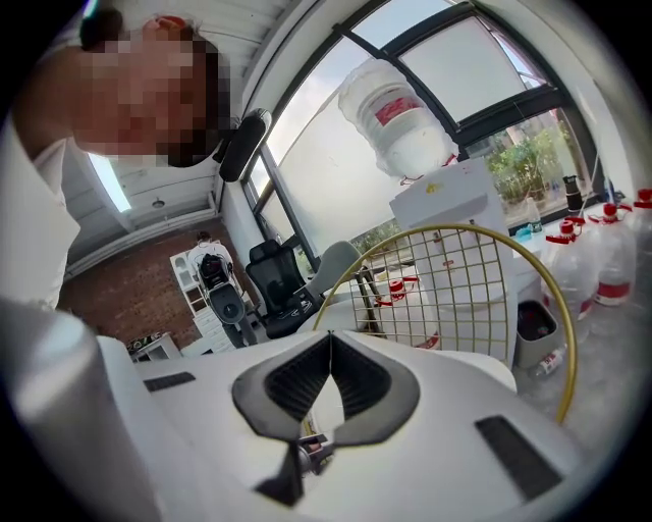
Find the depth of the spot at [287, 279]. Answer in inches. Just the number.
56.2

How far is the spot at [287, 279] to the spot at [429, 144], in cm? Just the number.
140.4

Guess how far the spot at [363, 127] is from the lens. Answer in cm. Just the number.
44.4

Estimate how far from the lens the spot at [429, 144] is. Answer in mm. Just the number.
339

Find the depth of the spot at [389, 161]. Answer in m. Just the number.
0.435

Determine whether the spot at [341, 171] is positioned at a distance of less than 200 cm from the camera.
Yes.

